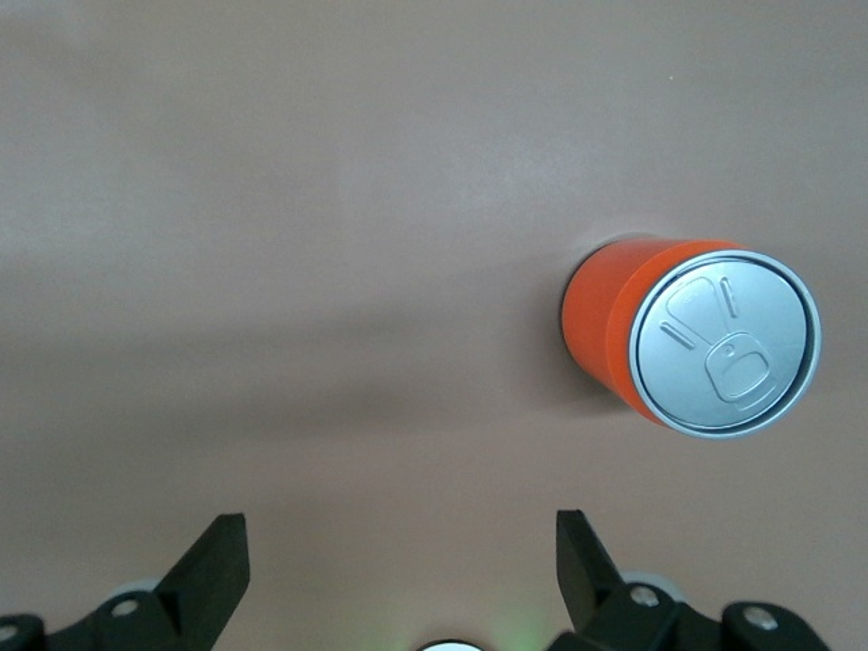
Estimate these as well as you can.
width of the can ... 0.17 m
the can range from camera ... 0.44 m
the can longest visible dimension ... 0.25 m
